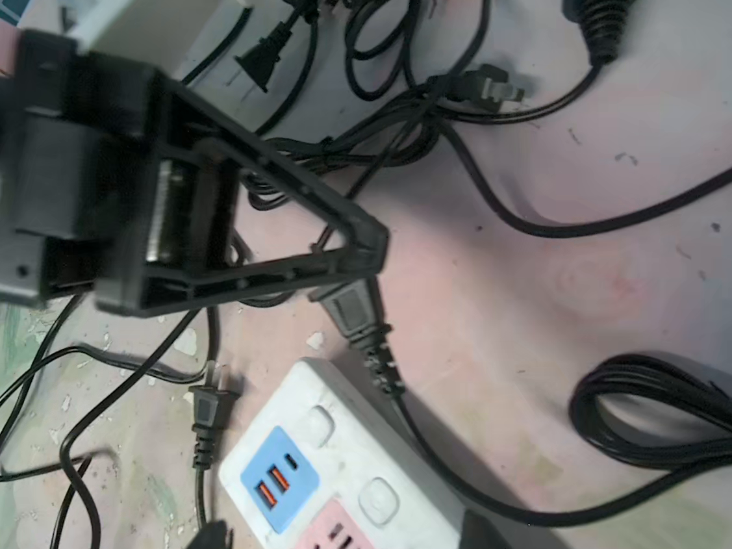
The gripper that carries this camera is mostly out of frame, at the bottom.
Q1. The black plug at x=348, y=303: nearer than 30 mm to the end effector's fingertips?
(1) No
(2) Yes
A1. 1

